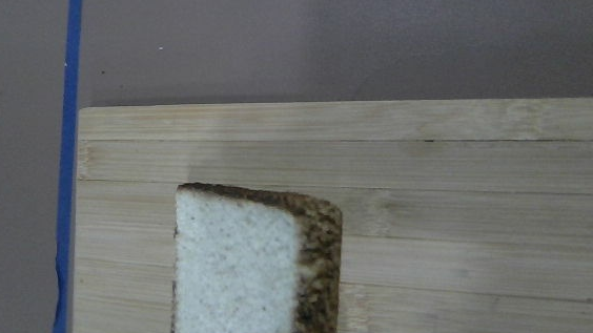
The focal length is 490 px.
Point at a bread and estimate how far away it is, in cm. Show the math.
Location: (241, 285)
Endpoints: (174, 280), (338, 284)
Size in the image = sqrt((338 - 174)^2 + (284 - 280)^2) = 164 px
Physical size: about 5.6 cm
Distance from the camera = focal length * physical size / size in the image = 490 * 5.6 / 164 = 16.7 cm
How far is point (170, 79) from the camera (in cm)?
28.9
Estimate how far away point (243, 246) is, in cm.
15.5
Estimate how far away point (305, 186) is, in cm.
24.4
